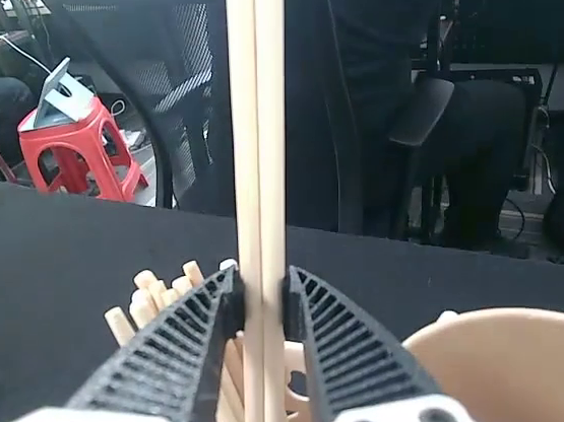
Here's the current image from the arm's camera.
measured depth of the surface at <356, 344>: 98 millimeters
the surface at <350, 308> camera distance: 109 millimeters
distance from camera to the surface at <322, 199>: 725 millimeters
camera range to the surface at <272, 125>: 117 millimeters
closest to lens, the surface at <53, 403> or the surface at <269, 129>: the surface at <269, 129>
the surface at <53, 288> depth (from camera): 417 millimeters
